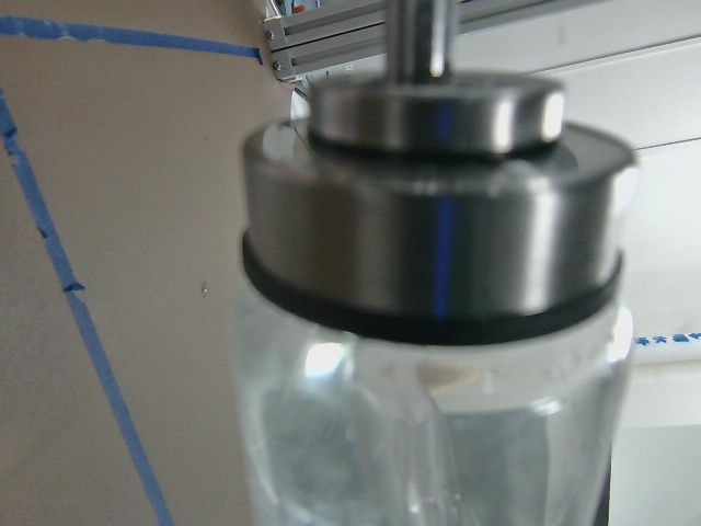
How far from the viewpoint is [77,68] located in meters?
0.283

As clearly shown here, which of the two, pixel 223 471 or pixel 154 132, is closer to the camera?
pixel 154 132

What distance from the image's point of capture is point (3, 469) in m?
0.210

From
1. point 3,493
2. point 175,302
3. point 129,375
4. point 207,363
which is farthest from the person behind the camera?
point 207,363

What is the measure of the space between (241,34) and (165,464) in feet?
1.315

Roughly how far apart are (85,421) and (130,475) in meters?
0.047

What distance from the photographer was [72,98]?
0.276 metres

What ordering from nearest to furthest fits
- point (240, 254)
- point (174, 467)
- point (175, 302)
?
point (174, 467) → point (175, 302) → point (240, 254)

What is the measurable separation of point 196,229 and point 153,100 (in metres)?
0.094

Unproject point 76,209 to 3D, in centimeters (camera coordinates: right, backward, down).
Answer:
(-14.6, -26.8, -2.7)

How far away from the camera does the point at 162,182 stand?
0.345 meters

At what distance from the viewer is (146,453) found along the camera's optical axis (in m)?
0.295

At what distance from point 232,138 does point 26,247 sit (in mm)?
247

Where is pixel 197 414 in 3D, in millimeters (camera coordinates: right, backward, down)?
(-106, -349, 106)

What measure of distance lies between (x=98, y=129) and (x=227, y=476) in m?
0.255

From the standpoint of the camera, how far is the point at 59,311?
0.249 m

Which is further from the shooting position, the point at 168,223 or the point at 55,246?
the point at 168,223

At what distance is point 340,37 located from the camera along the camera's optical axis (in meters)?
0.541

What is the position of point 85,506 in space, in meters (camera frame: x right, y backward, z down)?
(-0.131, -0.249, 0.121)

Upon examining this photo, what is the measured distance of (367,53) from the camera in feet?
1.783

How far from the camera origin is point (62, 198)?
0.261 m

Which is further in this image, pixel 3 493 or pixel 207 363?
pixel 207 363

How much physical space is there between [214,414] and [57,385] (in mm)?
143
